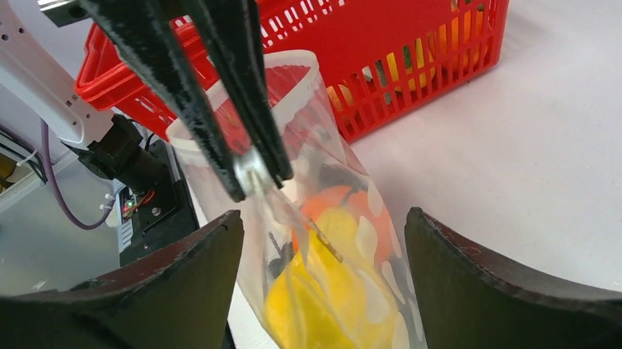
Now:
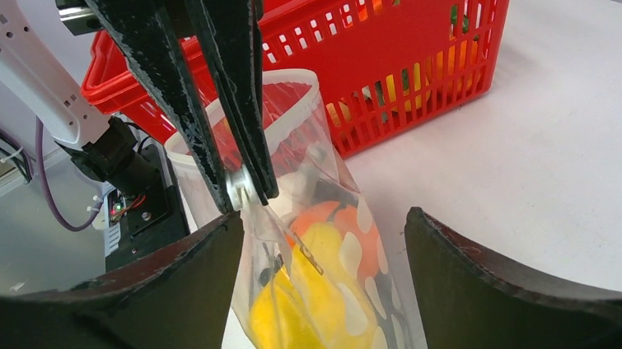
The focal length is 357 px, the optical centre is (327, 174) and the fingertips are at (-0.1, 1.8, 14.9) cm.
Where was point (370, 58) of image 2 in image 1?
[369, 35]
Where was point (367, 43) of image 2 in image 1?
[365, 19]
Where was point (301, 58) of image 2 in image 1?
[298, 39]
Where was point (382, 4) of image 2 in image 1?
out of view
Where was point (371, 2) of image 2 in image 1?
out of view
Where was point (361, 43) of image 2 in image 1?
[359, 19]
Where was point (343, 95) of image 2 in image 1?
[344, 76]
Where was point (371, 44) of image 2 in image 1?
[370, 20]
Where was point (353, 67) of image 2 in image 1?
[351, 45]
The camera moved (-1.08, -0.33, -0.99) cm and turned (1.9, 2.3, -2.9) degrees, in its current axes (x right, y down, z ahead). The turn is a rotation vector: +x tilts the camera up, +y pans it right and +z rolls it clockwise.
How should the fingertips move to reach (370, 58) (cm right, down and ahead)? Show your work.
In image 1: (369, 35)
Lens distortion: small
With the camera's turn undone = (369, 35) rotated by (-1.9, -2.3, 2.9) degrees = (361, 51)
Parallax in x = 361 - 370 = -9 px, too small to triangulate
Estimated depth ≈ 36.4 cm
Right of the camera = (x - centre x) × depth / focal length = (370 - 327) × 36.4 / 357 = 4.4 cm
Down from the camera = (y - centre y) × depth / focal length = (58 - 174) × 36.4 / 357 = -11.8 cm
Offset = (right, down, depth) - fingertips = (4.4, -11.8, 36.4) - (-0.1, 1.8, 14.9) = (4.5, -13.6, 21.5) cm
Would closing now pinch that exact spot? no
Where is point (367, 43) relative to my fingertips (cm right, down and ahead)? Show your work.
In image 1: (365, 19)
Lens distortion: small
With the camera's turn undone = (365, 19) rotated by (-1.9, -2.3, 2.9) degrees = (357, 35)
Parallax in x = 357 - 367 = -10 px
Pixels from centre = 357 - 327 = 30 px
Depth = (focal length × move right - pixels from centre × move ahead) / parallax = (357 × (-1.08) - 30 × (-0.99)) / (-10) = (-385.56 - (-29.7)) / (-10) = -355.86 / (-10) = 35.6 cm
Right of the camera = (x - centre x) × depth / focal length = (367 - 327) × 35.6 / 357 = 4.0 cm
Down from the camera = (y - centre y) × depth / focal length = (43 - 174) × 35.6 / 357 = -13.1 cm
Offset = (right, down, depth) - fingertips = (4.0, -13.1, 35.6) - (-0.1, 1.8, 14.9) = (4.1, -14.9, 20.7) cm
Would closing now pinch that exact spot? no
